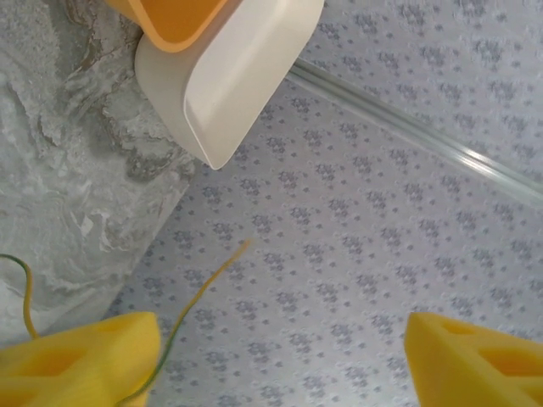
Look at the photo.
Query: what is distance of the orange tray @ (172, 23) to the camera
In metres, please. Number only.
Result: 0.293
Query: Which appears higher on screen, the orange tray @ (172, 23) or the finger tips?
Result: the orange tray @ (172, 23)
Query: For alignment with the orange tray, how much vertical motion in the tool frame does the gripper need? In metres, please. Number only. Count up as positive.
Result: 0.090
